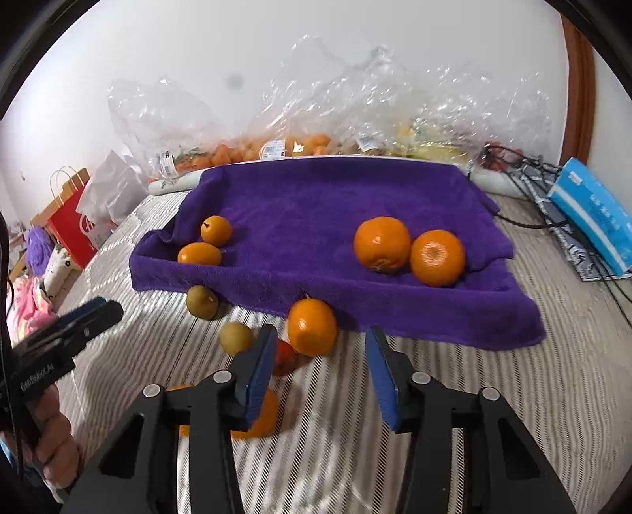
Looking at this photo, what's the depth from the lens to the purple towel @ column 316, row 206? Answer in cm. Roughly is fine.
27 centimetres.
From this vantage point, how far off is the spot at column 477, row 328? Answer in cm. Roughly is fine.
13 centimetres.
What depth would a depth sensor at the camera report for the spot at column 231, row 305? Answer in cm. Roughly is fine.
19 centimetres.
